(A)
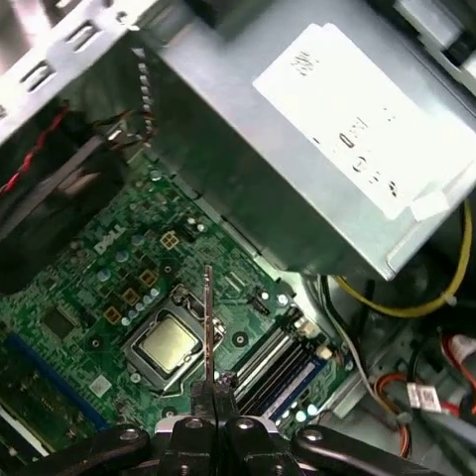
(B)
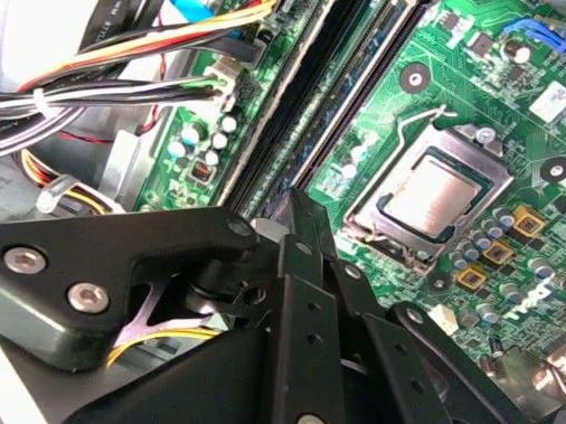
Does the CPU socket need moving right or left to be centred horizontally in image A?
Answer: Right
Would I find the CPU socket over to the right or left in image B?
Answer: Right
